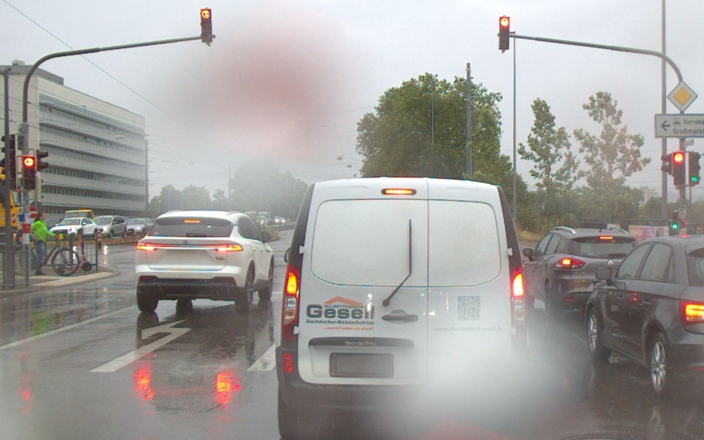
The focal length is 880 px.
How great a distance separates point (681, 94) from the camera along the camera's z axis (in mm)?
22584

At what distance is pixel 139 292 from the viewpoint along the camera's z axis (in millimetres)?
14447

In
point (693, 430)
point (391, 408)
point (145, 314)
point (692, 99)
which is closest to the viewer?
point (391, 408)

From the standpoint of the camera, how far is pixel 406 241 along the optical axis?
18.9 feet

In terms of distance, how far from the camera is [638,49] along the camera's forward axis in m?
22.7

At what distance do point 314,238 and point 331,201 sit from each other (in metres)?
0.26

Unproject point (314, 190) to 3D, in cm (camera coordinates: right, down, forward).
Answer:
(-24, -19, 575)

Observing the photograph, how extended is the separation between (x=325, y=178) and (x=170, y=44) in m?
18.4

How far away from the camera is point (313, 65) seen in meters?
5.89

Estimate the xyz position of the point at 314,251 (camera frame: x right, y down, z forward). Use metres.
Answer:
(-0.24, 0.20, 5.82)

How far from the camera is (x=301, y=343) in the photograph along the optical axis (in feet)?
19.0

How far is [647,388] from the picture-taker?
24.4 feet

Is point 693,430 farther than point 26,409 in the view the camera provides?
No

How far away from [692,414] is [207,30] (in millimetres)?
18202

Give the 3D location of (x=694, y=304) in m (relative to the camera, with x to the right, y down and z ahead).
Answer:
(2.87, 0.68, 7.19)

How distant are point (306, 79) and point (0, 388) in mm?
19753

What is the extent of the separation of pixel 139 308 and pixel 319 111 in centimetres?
922

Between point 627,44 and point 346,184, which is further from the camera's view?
point 627,44

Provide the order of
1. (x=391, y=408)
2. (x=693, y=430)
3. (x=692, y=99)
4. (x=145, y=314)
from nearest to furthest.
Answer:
(x=391, y=408) < (x=693, y=430) < (x=145, y=314) < (x=692, y=99)

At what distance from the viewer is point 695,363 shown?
7.11 meters

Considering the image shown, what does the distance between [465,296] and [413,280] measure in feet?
1.16

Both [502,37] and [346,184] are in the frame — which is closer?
[346,184]

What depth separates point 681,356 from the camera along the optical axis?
282 inches
